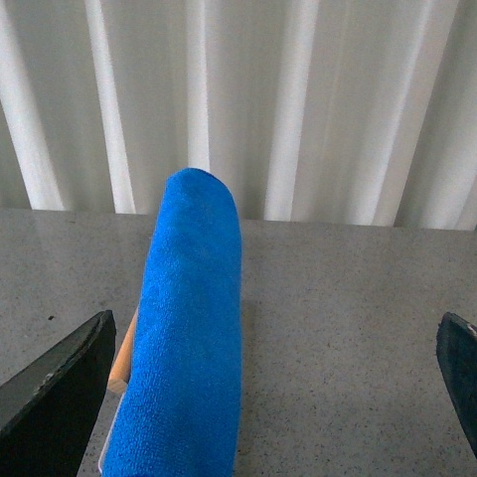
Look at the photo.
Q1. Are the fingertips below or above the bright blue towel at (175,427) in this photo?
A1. Above

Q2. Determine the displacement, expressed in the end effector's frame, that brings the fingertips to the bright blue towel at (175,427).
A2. Left 43 mm, down 130 mm, forward 63 mm

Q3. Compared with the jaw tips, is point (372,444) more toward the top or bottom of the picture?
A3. Bottom

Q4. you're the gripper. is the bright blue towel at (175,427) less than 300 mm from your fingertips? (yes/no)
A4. Yes

